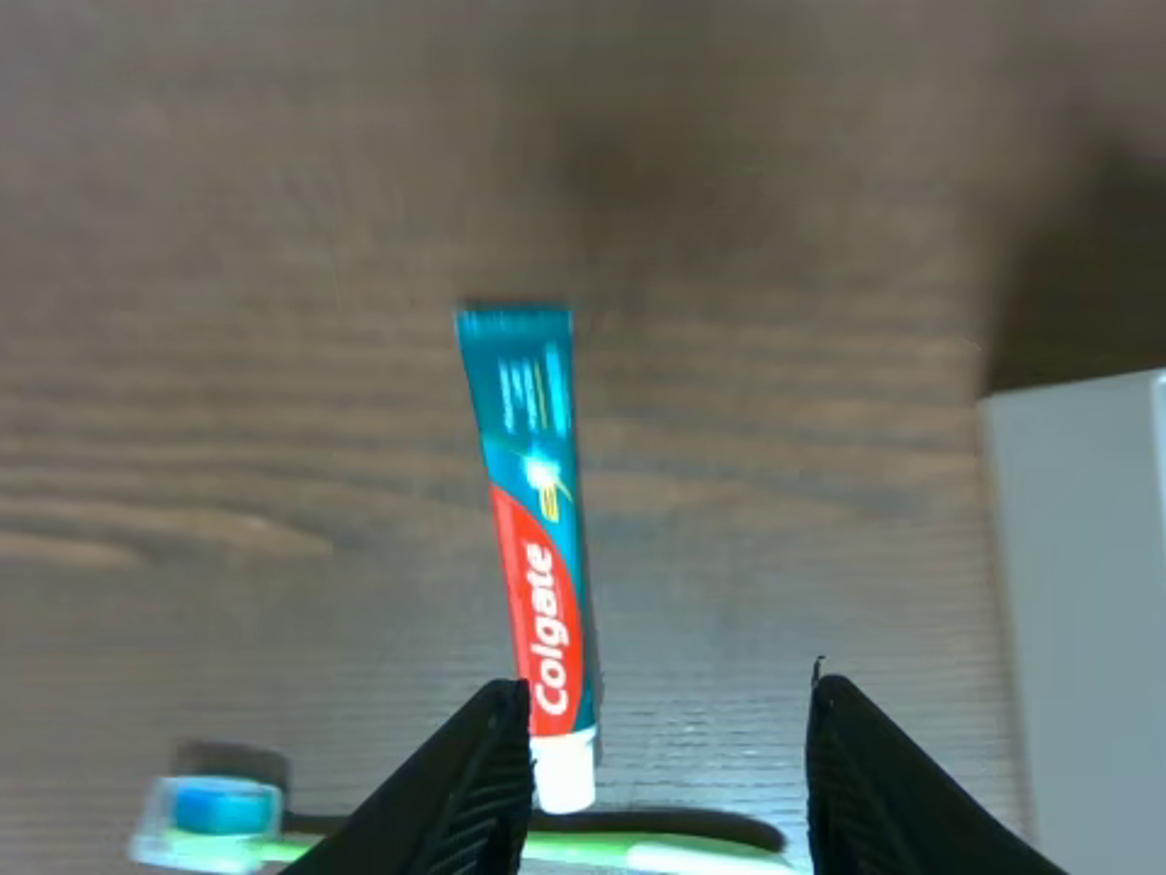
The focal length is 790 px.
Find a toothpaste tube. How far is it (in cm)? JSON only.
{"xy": [516, 341], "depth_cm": 23.6}
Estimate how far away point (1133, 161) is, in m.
0.243
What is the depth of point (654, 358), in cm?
24.3
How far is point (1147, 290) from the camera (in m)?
0.243
